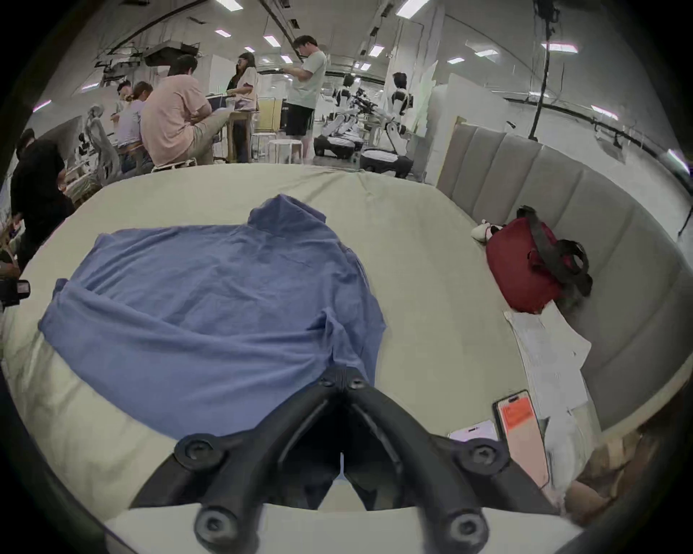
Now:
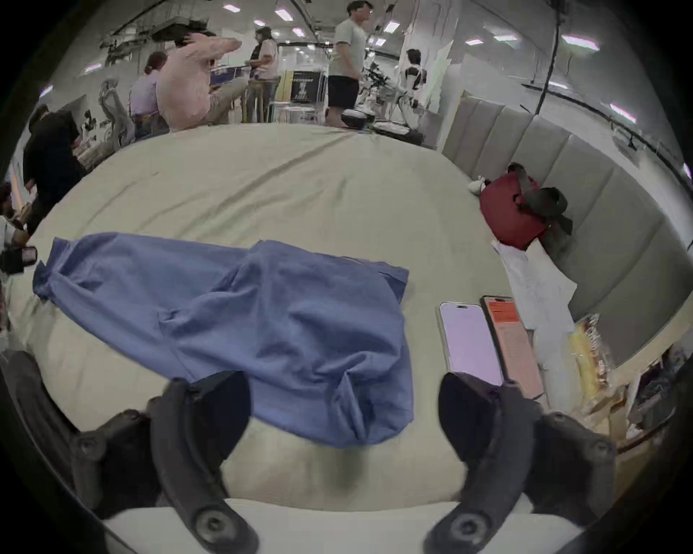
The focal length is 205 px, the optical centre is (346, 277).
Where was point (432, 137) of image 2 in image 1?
[421, 162]
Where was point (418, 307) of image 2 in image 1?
hidden
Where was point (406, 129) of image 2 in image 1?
[395, 156]
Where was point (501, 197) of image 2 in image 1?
[513, 253]
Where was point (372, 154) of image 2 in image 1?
[364, 204]
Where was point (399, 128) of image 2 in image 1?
[387, 155]
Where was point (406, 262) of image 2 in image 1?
[411, 385]
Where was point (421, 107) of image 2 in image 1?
[408, 132]
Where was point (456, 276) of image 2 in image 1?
[469, 385]
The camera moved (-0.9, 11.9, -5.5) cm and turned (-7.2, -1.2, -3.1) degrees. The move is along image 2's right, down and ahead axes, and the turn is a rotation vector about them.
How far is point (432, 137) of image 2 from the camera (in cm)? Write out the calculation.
In image 1: (421, 162)
Lens distortion: too large to triangulate
Depth by eye ≈ 245.5 cm
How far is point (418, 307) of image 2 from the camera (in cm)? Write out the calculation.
In image 1: hidden, so can't triangulate
Depth by eye ≈ 22.6 cm
